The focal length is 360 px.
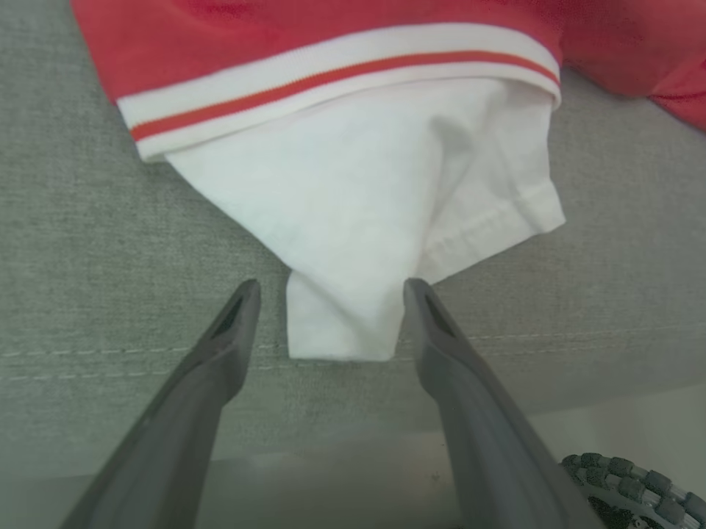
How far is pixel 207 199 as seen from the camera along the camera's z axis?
0.387ft

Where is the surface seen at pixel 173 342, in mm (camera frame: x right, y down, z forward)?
(-58, 26, 111)

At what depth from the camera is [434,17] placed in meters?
0.134

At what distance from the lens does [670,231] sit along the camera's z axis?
201mm

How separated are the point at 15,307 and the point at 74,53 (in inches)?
3.06

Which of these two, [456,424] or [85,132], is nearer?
[456,424]

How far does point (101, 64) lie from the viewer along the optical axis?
0.099m

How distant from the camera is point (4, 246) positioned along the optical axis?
9.4cm

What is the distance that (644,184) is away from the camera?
0.640 feet

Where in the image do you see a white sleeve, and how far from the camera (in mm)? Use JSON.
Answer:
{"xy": [372, 221], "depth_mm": 121}

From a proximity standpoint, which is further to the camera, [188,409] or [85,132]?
[85,132]

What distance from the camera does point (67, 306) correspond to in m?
0.100

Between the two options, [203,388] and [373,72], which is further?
[373,72]

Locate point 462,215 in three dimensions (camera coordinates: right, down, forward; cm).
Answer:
(4.5, -2.0, 15.0)

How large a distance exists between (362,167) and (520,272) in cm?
9.3

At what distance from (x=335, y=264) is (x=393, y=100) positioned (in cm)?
6.2

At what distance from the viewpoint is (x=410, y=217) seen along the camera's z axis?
0.408ft

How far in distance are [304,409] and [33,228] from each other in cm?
10.8
